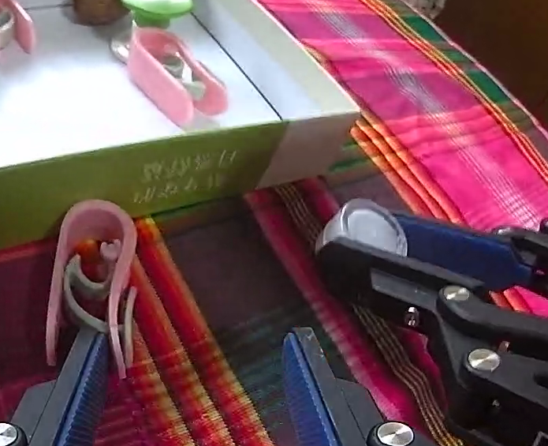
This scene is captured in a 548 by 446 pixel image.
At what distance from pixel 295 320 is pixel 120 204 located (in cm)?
6.7

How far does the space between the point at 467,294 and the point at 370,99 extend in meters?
0.167

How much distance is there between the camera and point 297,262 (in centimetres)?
17.1

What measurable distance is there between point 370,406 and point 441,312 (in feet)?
0.116

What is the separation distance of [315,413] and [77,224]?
8.3 centimetres

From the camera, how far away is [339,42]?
11.58 inches

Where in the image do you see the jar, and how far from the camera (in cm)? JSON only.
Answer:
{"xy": [367, 225], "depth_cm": 16.0}

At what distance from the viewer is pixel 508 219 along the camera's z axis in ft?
0.779

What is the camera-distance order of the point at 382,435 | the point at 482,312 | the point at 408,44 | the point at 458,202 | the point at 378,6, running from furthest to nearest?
the point at 378,6
the point at 408,44
the point at 458,202
the point at 482,312
the point at 382,435

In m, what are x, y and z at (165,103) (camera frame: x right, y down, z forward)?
(-0.042, -0.048, 0.186)

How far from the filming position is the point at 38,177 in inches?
4.48

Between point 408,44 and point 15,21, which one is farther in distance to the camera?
point 408,44

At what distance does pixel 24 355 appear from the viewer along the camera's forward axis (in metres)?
0.115

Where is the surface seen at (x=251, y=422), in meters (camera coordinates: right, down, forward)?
(-0.005, 0.056, 0.128)

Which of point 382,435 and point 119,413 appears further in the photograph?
point 119,413

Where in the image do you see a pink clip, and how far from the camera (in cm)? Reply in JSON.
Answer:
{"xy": [87, 280], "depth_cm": 12.6}

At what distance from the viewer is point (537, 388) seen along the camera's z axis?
0.081 metres

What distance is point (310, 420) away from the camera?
9.1 centimetres

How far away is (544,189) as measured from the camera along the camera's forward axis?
0.281m
